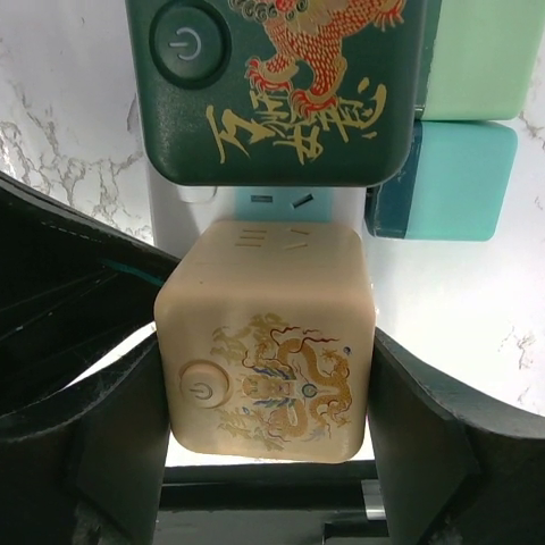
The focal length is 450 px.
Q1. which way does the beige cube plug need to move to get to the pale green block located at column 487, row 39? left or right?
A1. right

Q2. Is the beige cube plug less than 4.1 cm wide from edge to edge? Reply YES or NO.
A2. NO

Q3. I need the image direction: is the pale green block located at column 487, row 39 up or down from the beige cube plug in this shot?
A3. up

